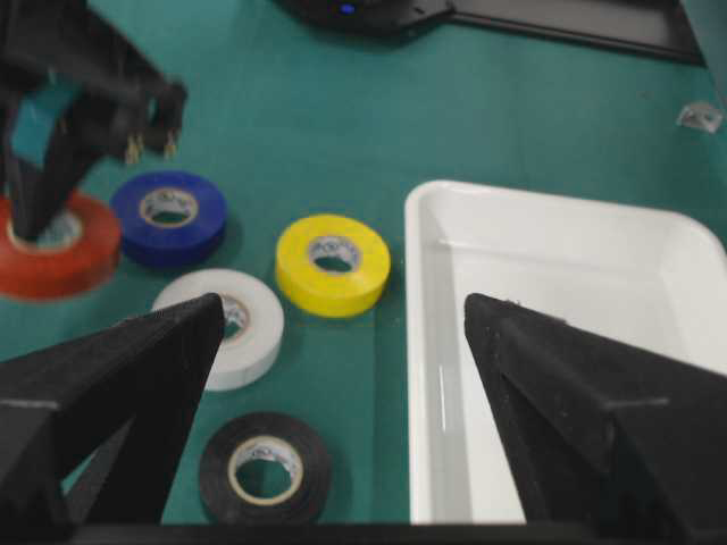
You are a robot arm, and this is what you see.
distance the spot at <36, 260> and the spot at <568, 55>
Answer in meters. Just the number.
0.57
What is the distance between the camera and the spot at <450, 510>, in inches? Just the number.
15
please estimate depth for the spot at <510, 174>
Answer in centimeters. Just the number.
58
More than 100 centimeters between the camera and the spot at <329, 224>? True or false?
false
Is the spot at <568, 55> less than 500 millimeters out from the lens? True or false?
false
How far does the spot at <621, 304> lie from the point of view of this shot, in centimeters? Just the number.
50
